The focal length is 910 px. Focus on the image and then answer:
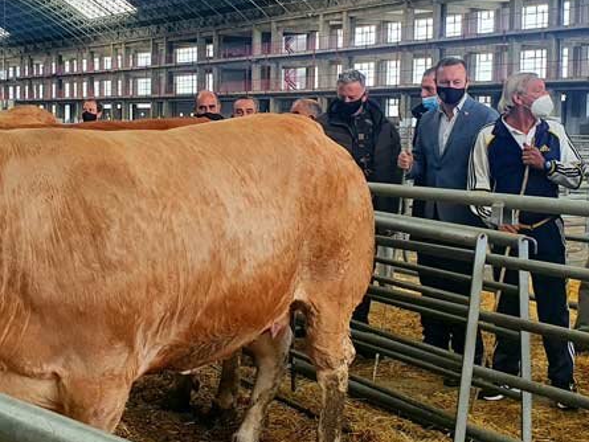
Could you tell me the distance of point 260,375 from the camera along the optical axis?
4.81 meters

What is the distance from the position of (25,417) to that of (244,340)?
3.05 m

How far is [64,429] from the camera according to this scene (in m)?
0.99

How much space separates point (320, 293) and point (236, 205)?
82 centimetres

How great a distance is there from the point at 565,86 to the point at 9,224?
99.4ft

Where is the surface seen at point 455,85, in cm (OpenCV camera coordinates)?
(117, -99, 679)

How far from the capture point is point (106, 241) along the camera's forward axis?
10.7 feet

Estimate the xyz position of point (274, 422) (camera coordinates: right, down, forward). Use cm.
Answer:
(-12, 116, 524)

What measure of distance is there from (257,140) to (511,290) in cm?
151

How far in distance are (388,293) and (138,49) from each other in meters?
47.4

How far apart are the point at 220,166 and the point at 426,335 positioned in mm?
3167

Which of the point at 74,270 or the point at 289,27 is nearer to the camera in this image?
the point at 74,270

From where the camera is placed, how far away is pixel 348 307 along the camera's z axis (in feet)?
15.0

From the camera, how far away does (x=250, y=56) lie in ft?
142

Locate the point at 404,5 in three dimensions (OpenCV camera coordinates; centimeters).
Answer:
(434, -856, 3686)

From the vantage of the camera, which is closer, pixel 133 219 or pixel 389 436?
pixel 133 219

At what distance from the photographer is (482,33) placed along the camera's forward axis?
110ft

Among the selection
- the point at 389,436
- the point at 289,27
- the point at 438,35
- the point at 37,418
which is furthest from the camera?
the point at 289,27

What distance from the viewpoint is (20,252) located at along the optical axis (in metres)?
3.13

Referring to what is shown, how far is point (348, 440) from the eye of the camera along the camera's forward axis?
4.92 metres

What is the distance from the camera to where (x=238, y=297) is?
3.83 meters

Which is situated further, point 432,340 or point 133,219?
point 432,340

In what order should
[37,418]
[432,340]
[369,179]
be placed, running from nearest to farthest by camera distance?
[37,418] < [432,340] < [369,179]
